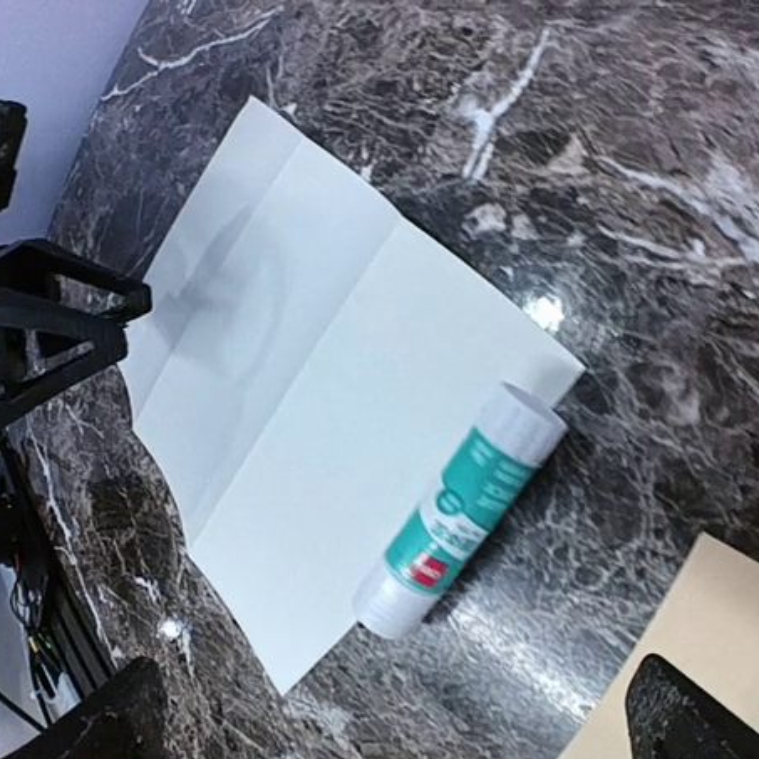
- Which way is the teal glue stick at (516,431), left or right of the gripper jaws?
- Right.
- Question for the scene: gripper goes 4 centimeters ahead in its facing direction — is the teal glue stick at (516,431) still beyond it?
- Yes.
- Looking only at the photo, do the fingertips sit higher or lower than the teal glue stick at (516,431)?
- Lower.
